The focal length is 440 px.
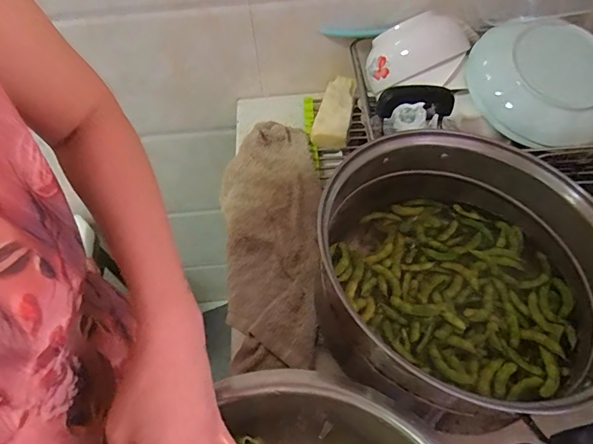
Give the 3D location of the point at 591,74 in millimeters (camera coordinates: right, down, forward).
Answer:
(335, -167, 486)

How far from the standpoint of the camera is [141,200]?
339 millimetres

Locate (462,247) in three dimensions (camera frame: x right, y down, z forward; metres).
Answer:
(0.194, 0.030, 0.509)

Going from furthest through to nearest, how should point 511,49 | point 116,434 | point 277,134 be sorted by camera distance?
point 277,134, point 511,49, point 116,434

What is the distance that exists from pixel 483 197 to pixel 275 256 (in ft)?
0.87

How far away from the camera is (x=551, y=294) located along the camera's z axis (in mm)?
470

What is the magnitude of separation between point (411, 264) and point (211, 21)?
449 mm

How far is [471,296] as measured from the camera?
0.48m

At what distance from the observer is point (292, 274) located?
544mm

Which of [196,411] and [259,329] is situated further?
[259,329]

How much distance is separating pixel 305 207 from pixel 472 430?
32.3 centimetres

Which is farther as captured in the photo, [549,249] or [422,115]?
[422,115]

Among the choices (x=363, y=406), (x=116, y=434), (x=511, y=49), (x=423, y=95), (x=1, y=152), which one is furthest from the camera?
(x=511, y=49)

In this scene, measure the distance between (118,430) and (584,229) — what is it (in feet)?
1.52

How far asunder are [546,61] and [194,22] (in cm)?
47.4

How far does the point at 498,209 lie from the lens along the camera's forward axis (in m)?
0.52

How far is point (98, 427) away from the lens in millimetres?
368

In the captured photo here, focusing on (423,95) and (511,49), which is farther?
(511,49)

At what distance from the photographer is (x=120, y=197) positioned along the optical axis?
13.10 inches

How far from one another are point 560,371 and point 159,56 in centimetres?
66.7

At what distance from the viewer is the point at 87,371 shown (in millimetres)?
359

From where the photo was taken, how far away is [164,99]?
72.4 centimetres

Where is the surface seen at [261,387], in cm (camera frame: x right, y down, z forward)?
(-3.1, 14.7, 39.6)
